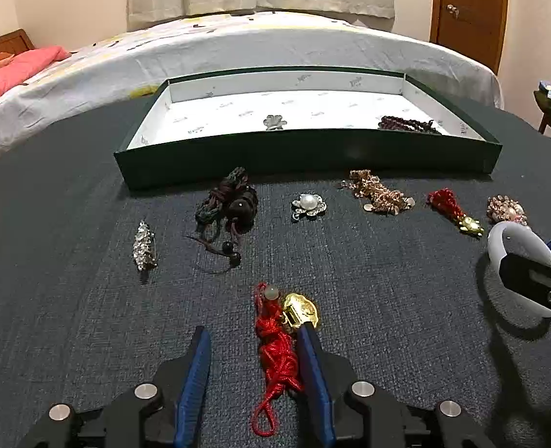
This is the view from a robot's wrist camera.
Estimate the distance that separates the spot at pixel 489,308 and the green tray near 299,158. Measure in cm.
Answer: ~16.0 cm
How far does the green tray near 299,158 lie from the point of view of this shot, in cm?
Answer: ~21.1 cm
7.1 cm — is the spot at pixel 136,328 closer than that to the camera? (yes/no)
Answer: no
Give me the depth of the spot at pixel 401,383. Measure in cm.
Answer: ~10.7 cm
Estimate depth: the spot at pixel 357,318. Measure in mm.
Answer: ~132 mm
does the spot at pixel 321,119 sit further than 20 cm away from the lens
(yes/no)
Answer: yes
